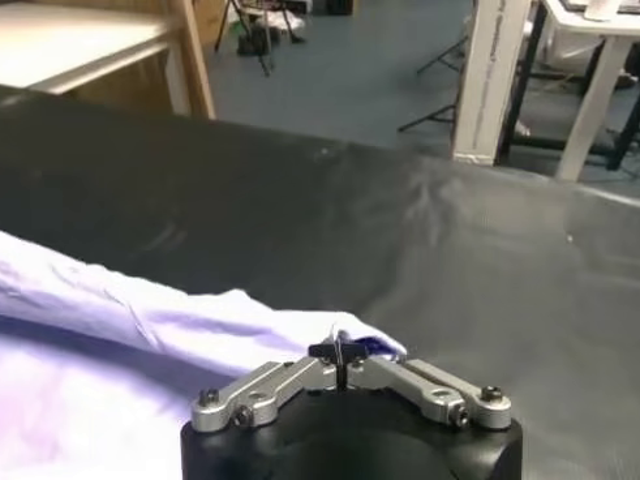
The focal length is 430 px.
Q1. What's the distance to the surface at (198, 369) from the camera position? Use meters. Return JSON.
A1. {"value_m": 0.289}

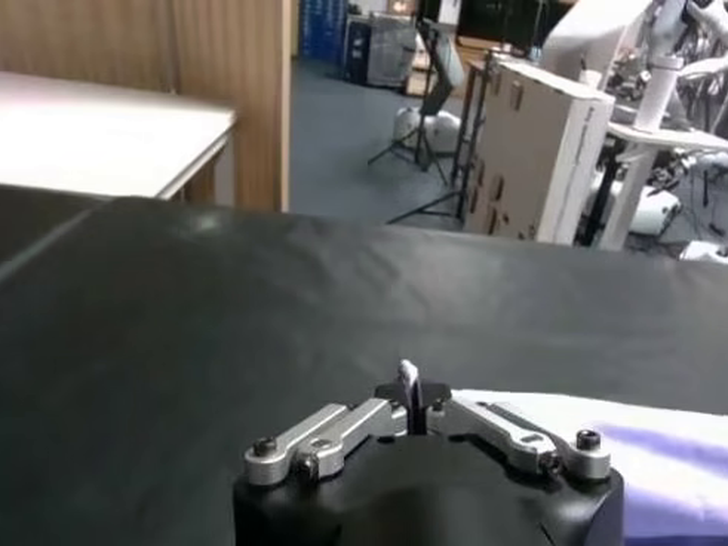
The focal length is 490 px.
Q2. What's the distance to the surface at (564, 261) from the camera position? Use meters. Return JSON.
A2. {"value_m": 0.554}

